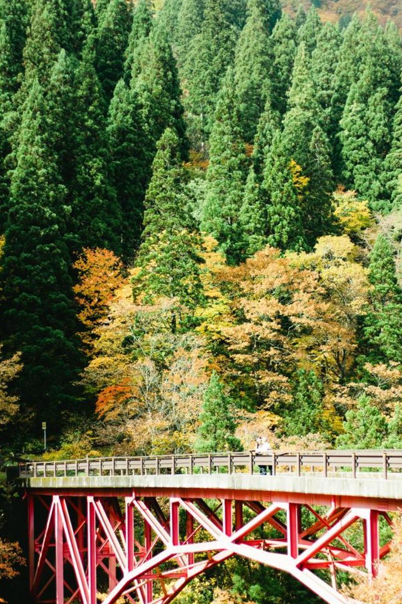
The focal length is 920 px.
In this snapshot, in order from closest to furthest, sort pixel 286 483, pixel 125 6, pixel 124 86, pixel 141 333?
pixel 286 483 → pixel 141 333 → pixel 124 86 → pixel 125 6

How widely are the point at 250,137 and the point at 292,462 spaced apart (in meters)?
41.3

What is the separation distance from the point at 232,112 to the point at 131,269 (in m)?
14.1

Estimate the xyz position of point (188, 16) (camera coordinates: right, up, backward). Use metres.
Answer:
(-1.03, 23.49, -76.58)

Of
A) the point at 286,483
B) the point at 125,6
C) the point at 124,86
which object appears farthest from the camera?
the point at 125,6

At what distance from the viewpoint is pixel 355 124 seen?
61118 millimetres

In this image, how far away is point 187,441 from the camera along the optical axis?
34550 mm

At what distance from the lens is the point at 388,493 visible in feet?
49.0

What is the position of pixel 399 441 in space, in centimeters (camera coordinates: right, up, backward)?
(694, -486, -3200)

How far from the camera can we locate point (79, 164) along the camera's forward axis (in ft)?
158

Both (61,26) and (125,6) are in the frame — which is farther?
(125,6)

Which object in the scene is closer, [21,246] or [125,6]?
[21,246]

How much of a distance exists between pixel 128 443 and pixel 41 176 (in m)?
14.0

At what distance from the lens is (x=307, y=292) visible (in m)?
42.6

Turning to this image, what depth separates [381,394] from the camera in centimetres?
3916

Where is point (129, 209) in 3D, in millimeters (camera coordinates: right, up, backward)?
(-3864, 5040, -50594)

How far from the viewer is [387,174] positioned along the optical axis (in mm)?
58868

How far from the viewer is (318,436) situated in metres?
35.1

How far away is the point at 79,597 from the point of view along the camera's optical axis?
33.1 metres

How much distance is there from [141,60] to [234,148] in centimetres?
1311

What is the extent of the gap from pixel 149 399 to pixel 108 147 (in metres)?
19.0

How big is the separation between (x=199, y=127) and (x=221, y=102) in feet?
35.1
